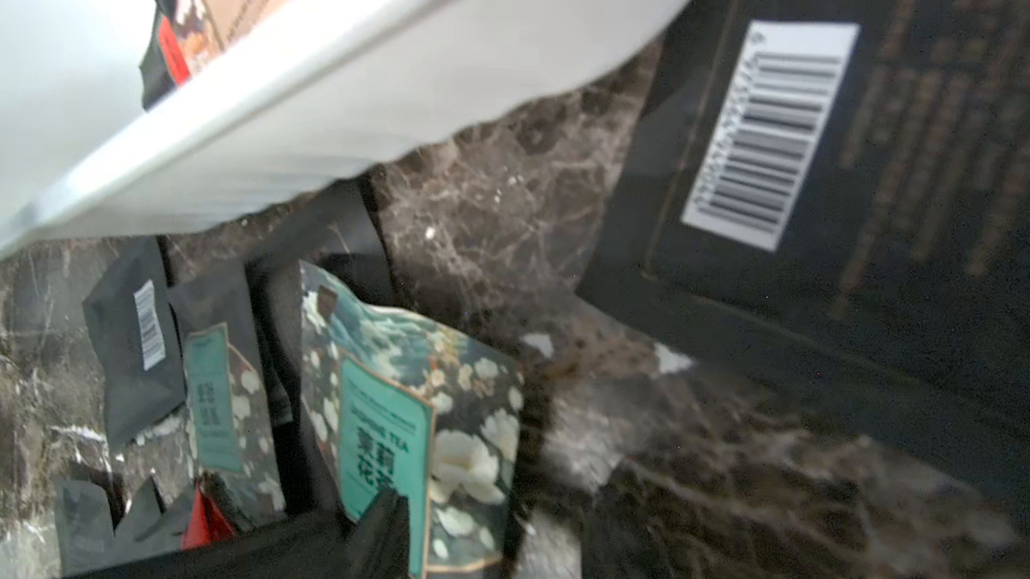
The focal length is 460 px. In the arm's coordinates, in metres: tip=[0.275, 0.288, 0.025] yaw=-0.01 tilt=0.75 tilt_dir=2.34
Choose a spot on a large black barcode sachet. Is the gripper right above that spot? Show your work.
Large black barcode sachet: at (901, 143)
Going straight down, the gripper lands at: (501, 495)
Gap right in the picture ≈ 0.067 m
Gap up in the picture ≈ 0.065 m
Picture right, in the arm's axes = (cos(yaw), sin(yaw)) = (cos(-0.01), sin(-0.01)) = (1.000, -0.010)
Picture up, in the arm's axes = (-sin(yaw), cos(yaw)) = (0.010, 1.000)
Move = gap right × picture right + gap up × picture up = 0.067 × (1.000, -0.010) + 0.065 × (0.010, 1.000) = (0.068, 0.064) m
Goal = tip + move = (0.275, 0.288) + (0.068, 0.064) = (0.343, 0.352) m
Distance to move = √(0.068² + 0.064²) = 0.093 m
Lined up (within 0.02 m)? 0.093 ≥ 0.02, so no
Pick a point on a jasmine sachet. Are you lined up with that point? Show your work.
Jasmine sachet: at (396, 433)
Going straight down, the gripper lands at: (501, 495)
Gap right in the picture ≈ -0.028 m
Gap up in the picture ≈ 0.009 m
Picture right, in the arm's axes = (cos(yaw), sin(yaw)) = (cos(-0.01), sin(-0.01)) = (1.000, -0.010)
Picture up, in the arm's axes = (-sin(yaw), cos(yaw)) = (0.010, 1.000)
Move = gap right × picture right + gap up × picture up = -0.028 × (1.000, -0.010) + 0.009 × (0.010, 1.000) = (-0.028, 0.009) m
Goal = tip + move = (0.275, 0.288) + (-0.028, 0.009) = (0.247, 0.297) m
Distance to move = √((-0.028)² + 0.009²) = 0.029 m
Lined up (within 0.02 m)? 0.029 ≥ 0.02, so no
